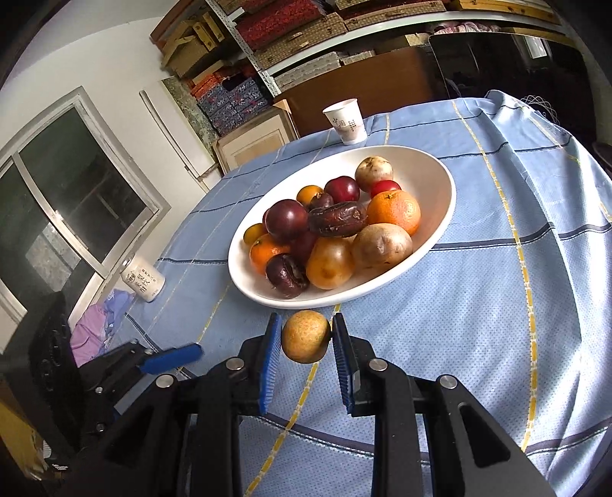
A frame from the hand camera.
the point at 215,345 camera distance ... 229 millimetres
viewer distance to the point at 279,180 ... 458 millimetres
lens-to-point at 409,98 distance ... 882 millimetres
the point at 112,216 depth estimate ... 1057 millimetres
